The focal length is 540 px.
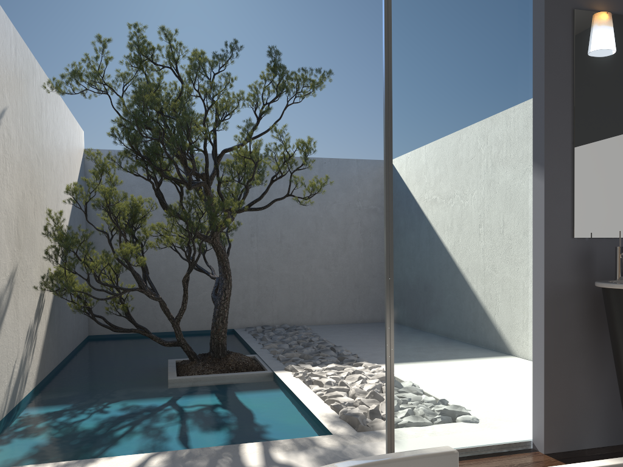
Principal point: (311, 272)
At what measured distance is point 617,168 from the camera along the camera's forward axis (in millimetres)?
3084

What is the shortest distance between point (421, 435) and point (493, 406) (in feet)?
1.52

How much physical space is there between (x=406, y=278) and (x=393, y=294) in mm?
110

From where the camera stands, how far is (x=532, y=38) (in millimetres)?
3063

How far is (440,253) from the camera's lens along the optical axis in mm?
2949

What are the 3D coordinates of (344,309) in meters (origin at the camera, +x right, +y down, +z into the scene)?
(0.55, 0.62, 9.00)

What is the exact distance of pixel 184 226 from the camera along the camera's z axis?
829 centimetres

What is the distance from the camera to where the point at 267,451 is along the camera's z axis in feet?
10.2

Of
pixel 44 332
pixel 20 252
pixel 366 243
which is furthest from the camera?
pixel 366 243

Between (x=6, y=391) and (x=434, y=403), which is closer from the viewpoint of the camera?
(x=434, y=403)

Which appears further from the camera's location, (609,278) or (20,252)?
(20,252)

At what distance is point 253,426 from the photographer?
3737 millimetres

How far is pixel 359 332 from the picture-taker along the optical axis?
7.93 metres

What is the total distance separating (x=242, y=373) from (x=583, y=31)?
392 cm

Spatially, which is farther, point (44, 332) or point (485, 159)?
point (44, 332)

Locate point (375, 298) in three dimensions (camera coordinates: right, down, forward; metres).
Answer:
(1.08, 0.44, 9.13)

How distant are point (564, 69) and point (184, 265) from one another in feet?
20.9

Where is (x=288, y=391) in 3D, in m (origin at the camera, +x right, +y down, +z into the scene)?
(-0.20, 1.03, 4.65)

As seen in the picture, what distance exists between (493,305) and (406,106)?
121cm

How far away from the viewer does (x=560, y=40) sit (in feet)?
9.76

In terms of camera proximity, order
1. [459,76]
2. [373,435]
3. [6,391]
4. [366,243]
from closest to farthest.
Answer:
[459,76], [373,435], [6,391], [366,243]

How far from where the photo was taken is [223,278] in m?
5.57

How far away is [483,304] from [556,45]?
58.7 inches
